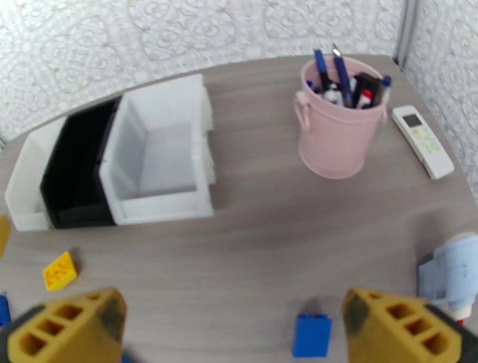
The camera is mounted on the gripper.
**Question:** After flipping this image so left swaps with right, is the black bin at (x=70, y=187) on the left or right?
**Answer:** right

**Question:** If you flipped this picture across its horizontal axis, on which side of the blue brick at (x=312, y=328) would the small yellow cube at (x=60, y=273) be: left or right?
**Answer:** left

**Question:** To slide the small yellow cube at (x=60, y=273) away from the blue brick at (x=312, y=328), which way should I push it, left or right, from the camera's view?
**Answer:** left

